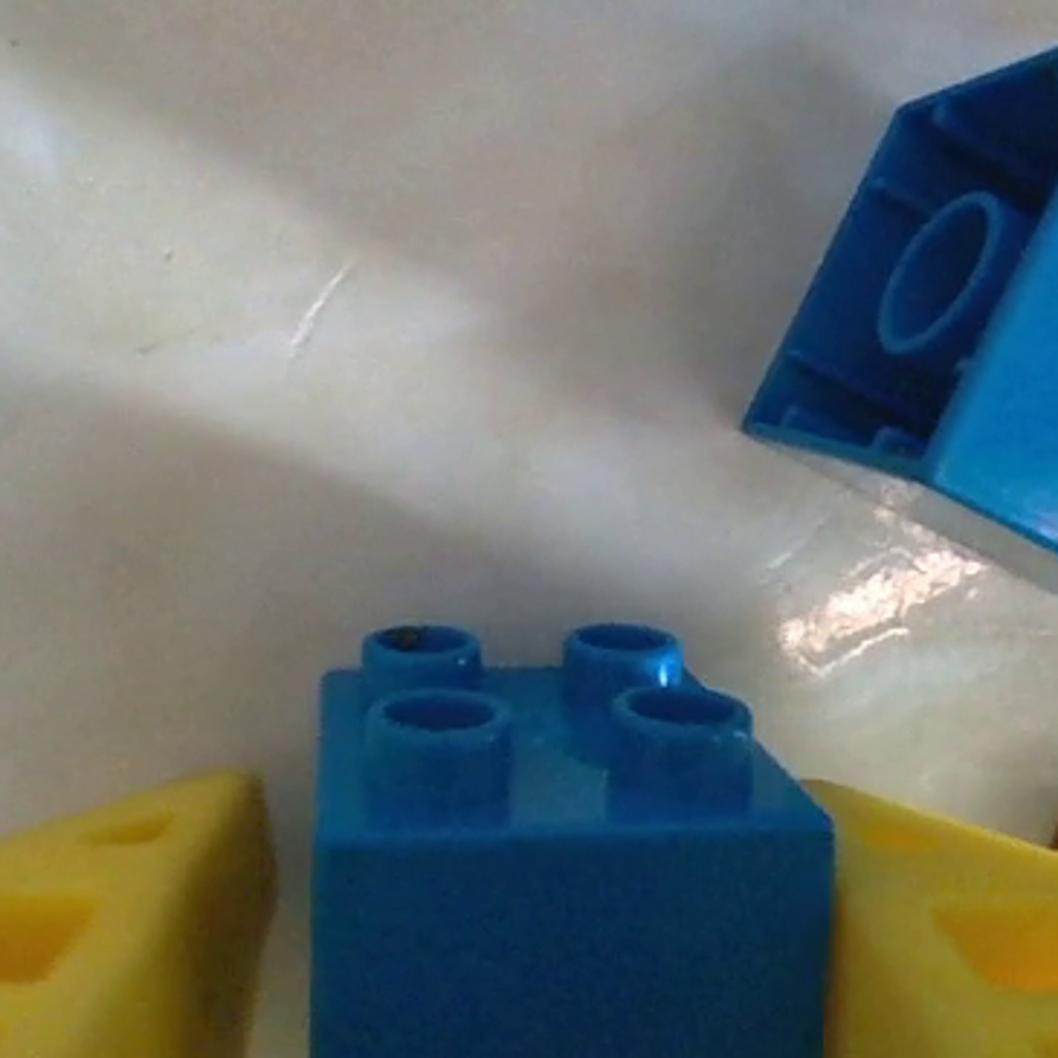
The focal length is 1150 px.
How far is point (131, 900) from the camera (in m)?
0.070
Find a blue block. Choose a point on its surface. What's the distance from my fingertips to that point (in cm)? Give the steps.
Where the fingertips would meet: at (512, 834), depth ≈ 9.4 cm
Blue block: at (575, 873), depth ≈ 6.9 cm
Forward = object depth − fingertip depth = 6.9 − 9.4 = -2.5 cm
Right of the fingertips ≈ 0.4 cm
Down from the fingertips ≈ -0.7 cm
Straight-line distance = √(forward² + right² + down²) = √((-2.5)² + 0.4² + (-0.7)²) = 2.6 cm
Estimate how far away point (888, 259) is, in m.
0.093
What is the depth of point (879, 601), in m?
0.102
